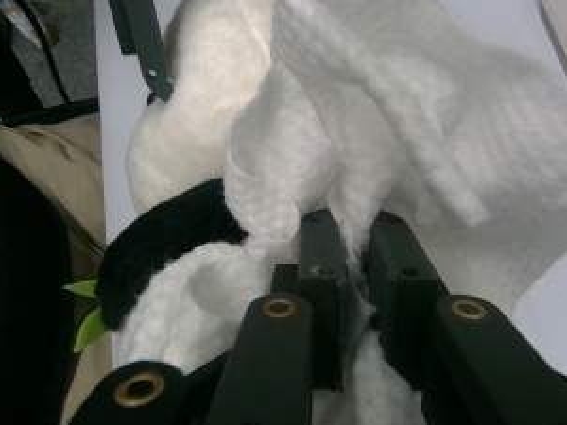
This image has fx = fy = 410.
From the viewpoint of this photo, the white wipe at 437,146 is 0.10 m away.
From the viewpoint of this photo, point 450,295 is 0.07 m away.
Point 193,112 has a depth from the camera of 0.16 m.
The straight-line distance between the white wipe at 437,146 and point 450,295 is 0.04 m.
The distance from point 38,237 to point 223,399 is 0.36 m.
The distance between the lens and point 223,399 is 0.05 m.
Weighing point 38,237 against point 450,356 for camera distance, the nearer is point 450,356.
